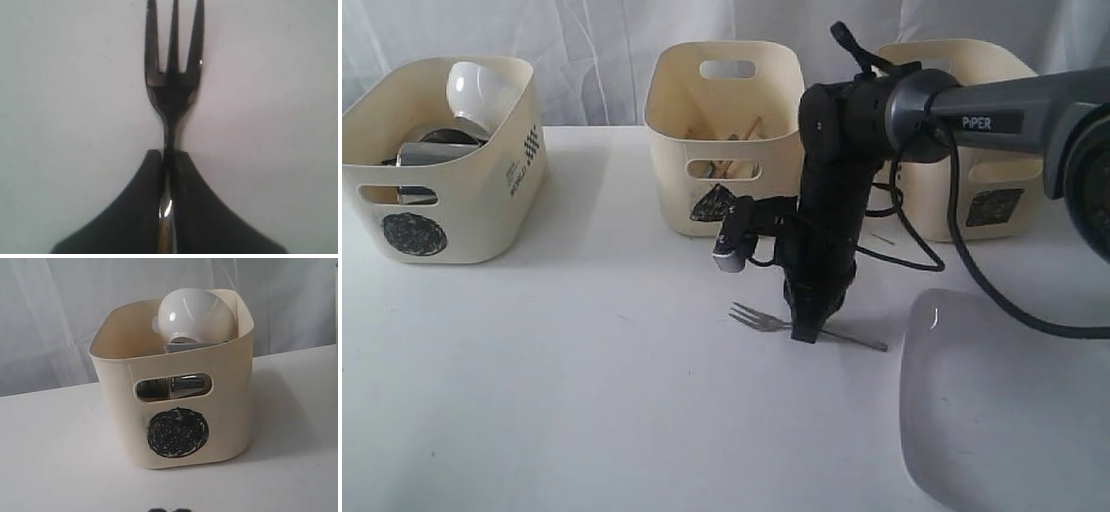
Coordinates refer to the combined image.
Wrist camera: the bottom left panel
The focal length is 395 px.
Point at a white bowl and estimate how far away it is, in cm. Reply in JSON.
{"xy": [194, 315], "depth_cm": 50.7}
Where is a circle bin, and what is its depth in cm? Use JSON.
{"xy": [178, 389], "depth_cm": 41.5}
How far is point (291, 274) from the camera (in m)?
0.699
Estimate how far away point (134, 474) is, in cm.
46.3
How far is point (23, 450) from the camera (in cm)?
56.0
